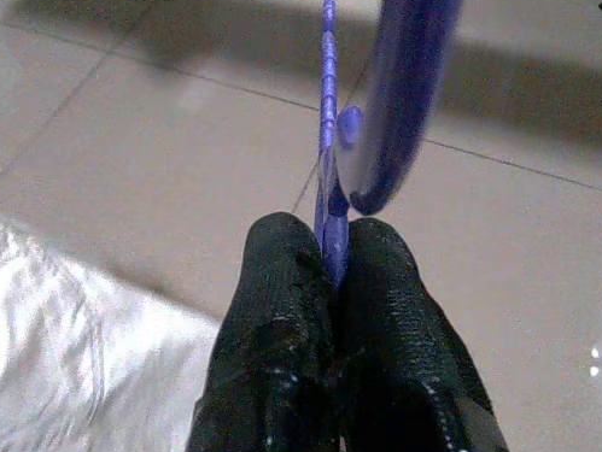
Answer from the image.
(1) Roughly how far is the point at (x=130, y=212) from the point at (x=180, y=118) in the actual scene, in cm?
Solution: 21.6
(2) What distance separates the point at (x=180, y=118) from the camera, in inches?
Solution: 37.1
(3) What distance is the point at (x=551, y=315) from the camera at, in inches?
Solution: 28.6
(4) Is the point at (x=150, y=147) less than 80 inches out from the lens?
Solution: Yep.
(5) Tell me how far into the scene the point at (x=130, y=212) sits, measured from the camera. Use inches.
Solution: 33.4
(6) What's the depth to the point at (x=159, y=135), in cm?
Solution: 92.4
